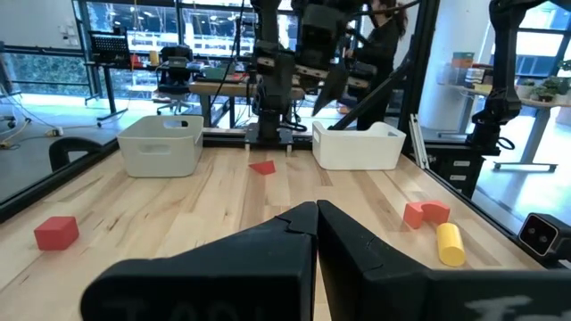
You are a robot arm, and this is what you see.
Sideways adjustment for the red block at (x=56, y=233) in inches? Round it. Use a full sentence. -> To be in line with the red block at (x=56, y=233), the fingertips should slide 12 inches left.
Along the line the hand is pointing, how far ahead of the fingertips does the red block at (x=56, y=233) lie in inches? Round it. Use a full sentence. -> The fingertips would draw level with the red block at (x=56, y=233) after a forward move of 8 inches.
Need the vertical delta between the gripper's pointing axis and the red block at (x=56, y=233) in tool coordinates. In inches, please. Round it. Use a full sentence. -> In the end effector frame, the vertical misalignment between the approach axis and the red block at (x=56, y=233) is 6 inches down.
